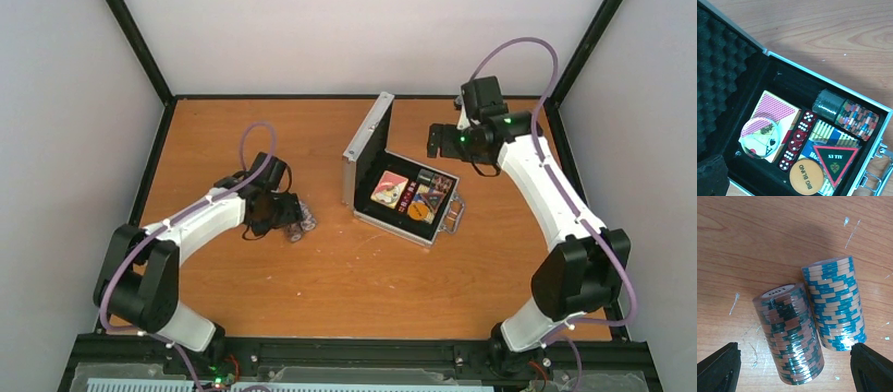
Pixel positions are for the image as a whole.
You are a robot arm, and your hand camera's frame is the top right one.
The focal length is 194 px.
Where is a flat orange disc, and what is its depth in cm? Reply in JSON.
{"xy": [807, 177], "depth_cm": 26.6}
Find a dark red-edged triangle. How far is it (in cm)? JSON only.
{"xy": [835, 159], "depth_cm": 25.6}
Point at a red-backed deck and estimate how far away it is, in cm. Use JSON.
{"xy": [778, 112], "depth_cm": 28.8}
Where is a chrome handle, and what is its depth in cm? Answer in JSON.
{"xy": [887, 173], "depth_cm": 26.9}
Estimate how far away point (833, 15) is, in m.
0.321
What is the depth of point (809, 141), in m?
0.275
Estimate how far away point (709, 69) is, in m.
0.228
